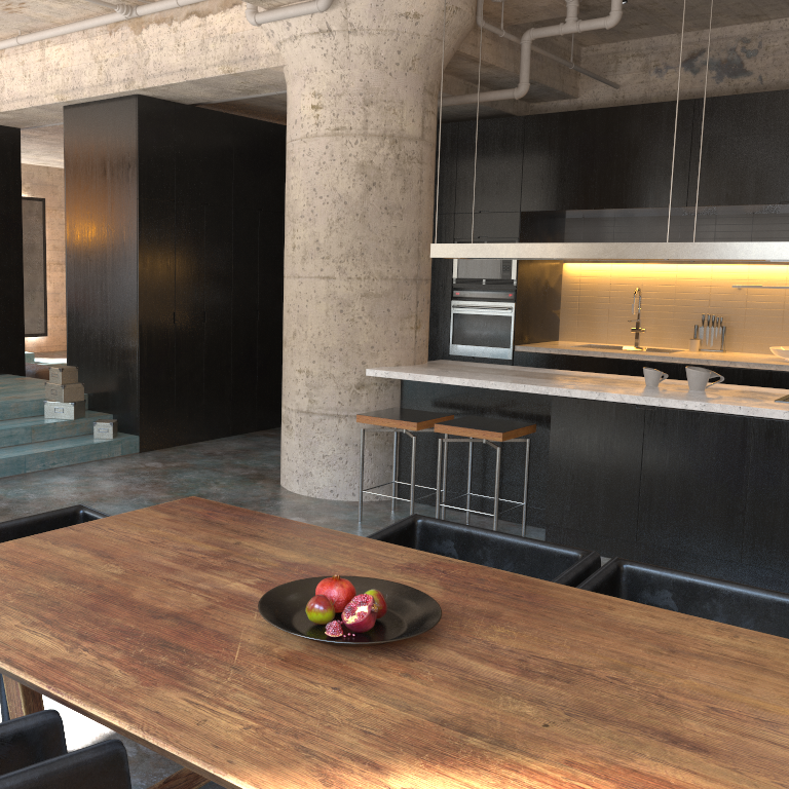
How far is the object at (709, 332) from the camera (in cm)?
817.9
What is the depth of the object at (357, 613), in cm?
211.8
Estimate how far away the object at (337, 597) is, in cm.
217.5
